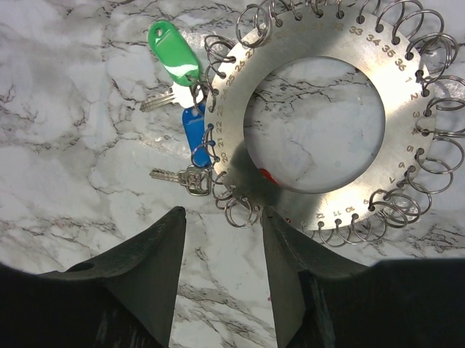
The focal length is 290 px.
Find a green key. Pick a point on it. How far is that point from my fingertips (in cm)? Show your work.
Where the fingertips would meet: pixel (222, 213), depth ≈ 14.9 cm
Green key: pixel (176, 56), depth ≈ 19.5 cm
Ahead = object depth - fingertip depth = 19.5 - 14.9 = 4.6 cm
Right of the fingertips ≈ -3.4 cm
Down from the fingertips ≈ -10.2 cm
Total distance = √(ahead² + right² + down²) = √(4.6² + (-3.4)² + (-10.2)²) = 11.7 cm
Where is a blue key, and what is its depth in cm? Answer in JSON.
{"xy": [192, 119], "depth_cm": 20.8}
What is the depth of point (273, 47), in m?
0.178
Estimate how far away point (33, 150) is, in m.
0.267
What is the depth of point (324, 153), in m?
0.190
